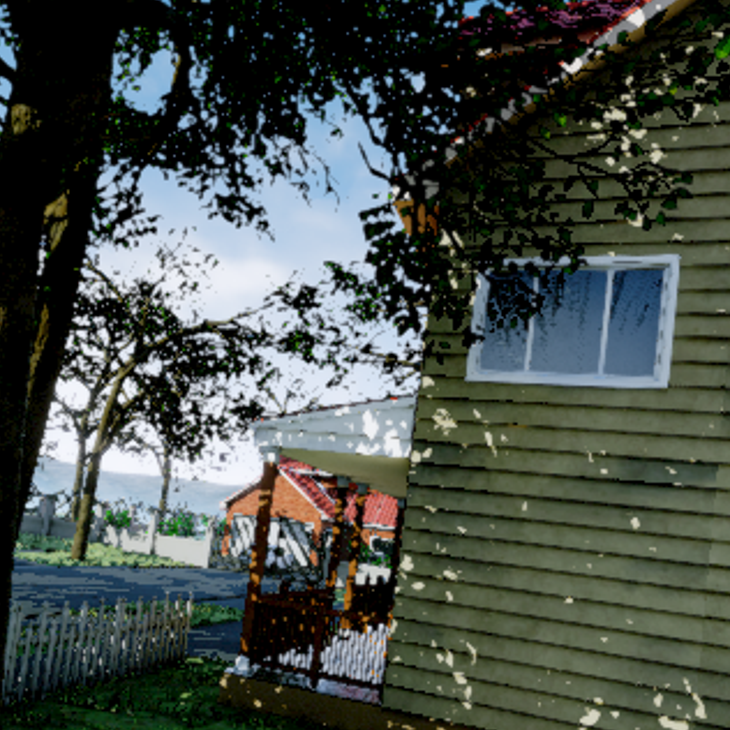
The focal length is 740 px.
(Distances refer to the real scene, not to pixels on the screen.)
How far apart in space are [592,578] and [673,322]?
2738 mm

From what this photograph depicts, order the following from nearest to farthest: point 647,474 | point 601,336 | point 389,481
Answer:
point 647,474
point 601,336
point 389,481

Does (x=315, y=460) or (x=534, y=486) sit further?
(x=315, y=460)

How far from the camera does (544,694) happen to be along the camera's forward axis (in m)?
7.48

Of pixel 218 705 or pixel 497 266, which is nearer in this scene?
pixel 497 266

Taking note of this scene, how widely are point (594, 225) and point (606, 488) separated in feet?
9.31

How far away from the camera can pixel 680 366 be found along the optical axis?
26.4ft

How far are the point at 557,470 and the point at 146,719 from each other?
5102 millimetres

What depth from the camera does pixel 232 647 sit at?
12.6 m

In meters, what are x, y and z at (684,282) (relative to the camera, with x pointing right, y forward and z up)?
(3.18, 8.24, 0.73)

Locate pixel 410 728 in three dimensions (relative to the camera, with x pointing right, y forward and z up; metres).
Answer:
(0.49, 7.70, -4.00)

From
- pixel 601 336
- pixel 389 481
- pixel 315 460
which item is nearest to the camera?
pixel 601 336

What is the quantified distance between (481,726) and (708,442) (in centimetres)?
367

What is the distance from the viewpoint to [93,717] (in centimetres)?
701

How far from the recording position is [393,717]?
7766 millimetres

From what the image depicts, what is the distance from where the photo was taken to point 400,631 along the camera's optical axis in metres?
7.98

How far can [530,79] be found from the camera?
5952 mm

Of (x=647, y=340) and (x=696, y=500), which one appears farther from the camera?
(x=647, y=340)

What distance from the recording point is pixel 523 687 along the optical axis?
7.53 metres

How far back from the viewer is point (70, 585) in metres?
19.4

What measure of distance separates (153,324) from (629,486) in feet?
95.5

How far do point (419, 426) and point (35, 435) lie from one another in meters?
6.31

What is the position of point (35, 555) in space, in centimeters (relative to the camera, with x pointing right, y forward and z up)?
(-1260, 2613, -731)
